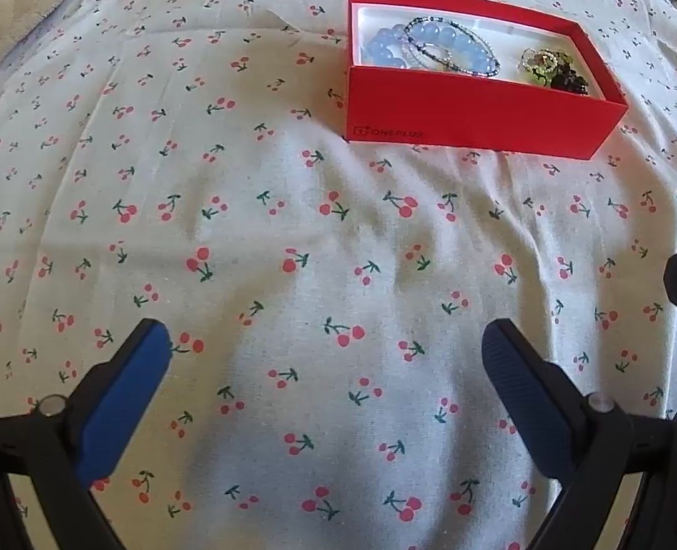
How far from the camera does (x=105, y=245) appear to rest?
0.616ft

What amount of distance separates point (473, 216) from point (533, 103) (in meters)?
0.073

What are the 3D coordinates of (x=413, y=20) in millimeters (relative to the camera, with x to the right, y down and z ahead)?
(48, -152, 194)

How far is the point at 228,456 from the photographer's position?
15.1 centimetres

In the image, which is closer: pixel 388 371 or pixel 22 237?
pixel 388 371

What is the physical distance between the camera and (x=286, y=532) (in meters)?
0.140

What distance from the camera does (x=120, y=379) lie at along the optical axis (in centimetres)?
8.0

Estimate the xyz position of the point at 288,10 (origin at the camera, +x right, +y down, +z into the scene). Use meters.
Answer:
(-0.038, -0.204, 0.247)

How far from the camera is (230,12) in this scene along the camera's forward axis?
0.806 feet

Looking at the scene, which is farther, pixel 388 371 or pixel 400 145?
pixel 400 145

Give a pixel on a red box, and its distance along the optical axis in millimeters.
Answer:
(471, 123), 197 millimeters

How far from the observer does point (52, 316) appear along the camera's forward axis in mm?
175

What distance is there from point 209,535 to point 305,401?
7.9 cm

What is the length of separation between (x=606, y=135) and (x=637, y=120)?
85 mm

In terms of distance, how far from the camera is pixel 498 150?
0.708ft

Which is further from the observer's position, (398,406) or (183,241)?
(183,241)

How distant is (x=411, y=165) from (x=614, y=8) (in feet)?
1.282

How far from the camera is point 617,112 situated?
17.4 cm
